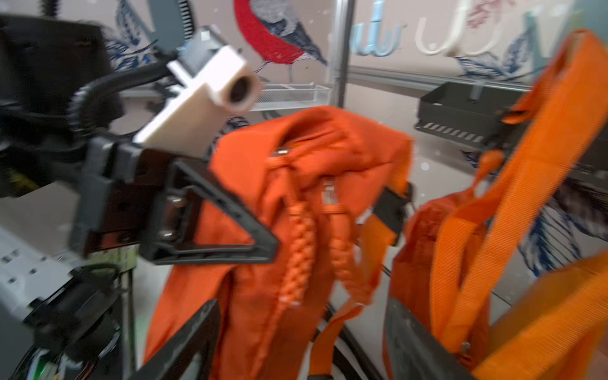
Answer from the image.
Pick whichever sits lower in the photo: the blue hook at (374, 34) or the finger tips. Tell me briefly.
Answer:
In the photo, the finger tips appear lower than the blue hook at (374, 34).
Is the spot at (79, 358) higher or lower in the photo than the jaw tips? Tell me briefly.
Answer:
The spot at (79, 358) is lower in the photo.
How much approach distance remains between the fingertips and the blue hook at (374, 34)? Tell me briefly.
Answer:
Roughly 12.8 inches ahead of the tips.
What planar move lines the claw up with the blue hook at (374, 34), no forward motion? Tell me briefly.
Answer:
Approximately 4.2 inches to the right and 5.4 inches up.
